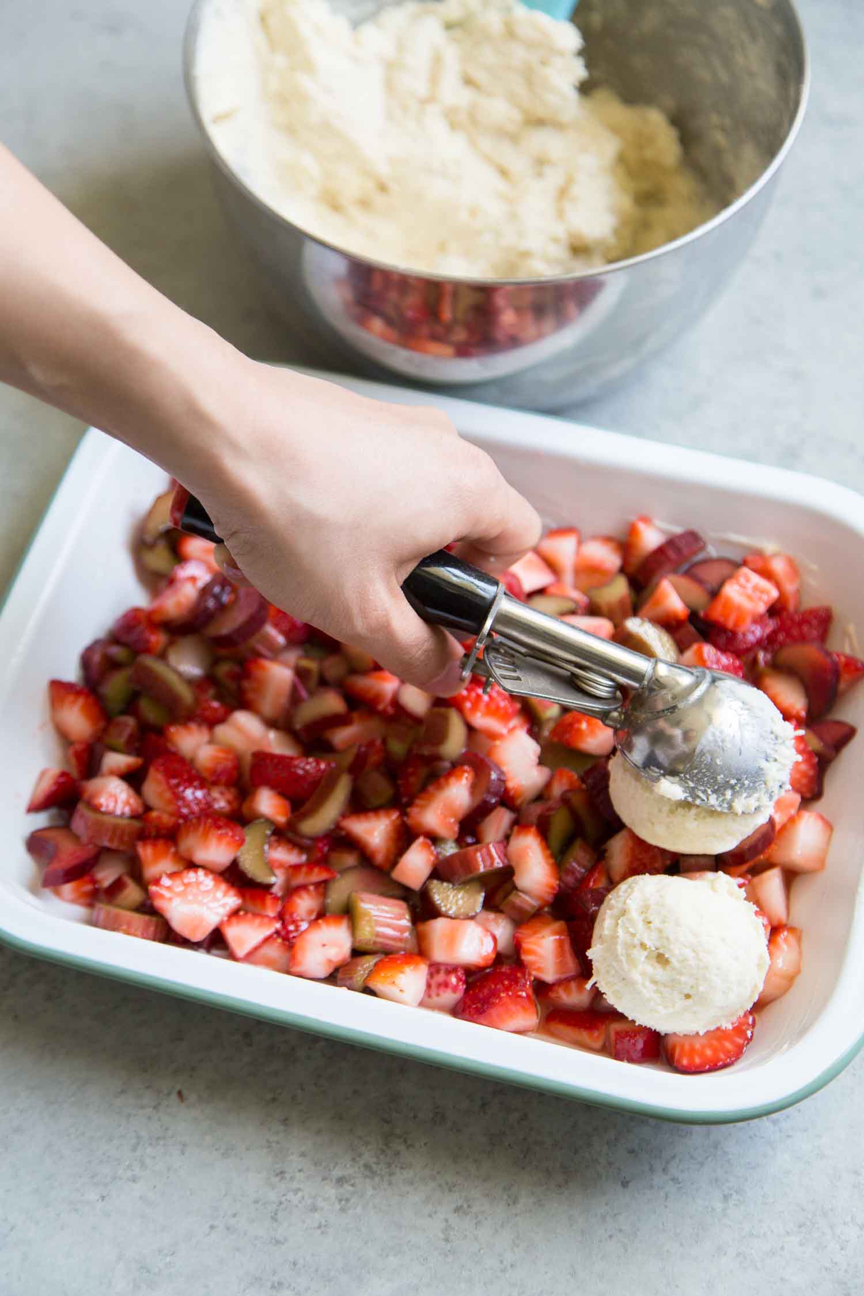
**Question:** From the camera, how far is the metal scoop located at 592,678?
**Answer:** 52.1 cm

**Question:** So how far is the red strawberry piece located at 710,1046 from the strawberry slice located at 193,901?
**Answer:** 17.6 cm

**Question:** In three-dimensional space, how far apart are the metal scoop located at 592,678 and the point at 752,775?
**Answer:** 6.1 cm

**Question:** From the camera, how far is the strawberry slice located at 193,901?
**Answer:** 55.9 cm

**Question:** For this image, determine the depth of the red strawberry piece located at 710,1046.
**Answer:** 53.3 cm

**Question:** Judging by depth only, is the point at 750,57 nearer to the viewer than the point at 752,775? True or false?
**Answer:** false

